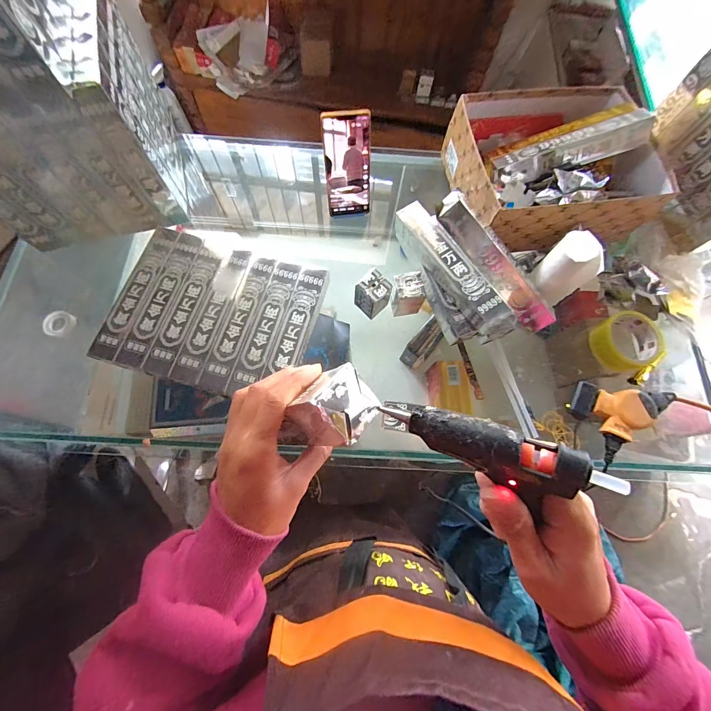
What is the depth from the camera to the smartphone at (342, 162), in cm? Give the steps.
Edges: (344, 110), (350, 214)
Real size parallel to the image plane ≈ 17.3 cm
Size in pixels = √((350 − 344)² + (214 − 110)²) = 104 px
Focal length ≈ 320 px
Depth = focal length × real size / size in pixels = 320 × 17.3 / 104 = 53.2 cm
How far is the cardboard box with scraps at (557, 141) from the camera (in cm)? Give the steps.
Edges: (444, 174), (669, 174)
Real size parallel to the image plane ≈ 38.8 cm
Size in pixels = 669 − 444 = 225 px
Depth = focal length × real size / size in pixels = 320 × 38.8 / 225 = 55.2 cm
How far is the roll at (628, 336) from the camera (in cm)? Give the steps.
Edges: (588, 341), (664, 341)
Real size parallel to the image plane ≈ 12.4 cm
Size in pixels = 664 − 588 = 76 px
Depth = focal length × real size / size in pixels = 320 × 12.4 / 76 = 52.2 cm
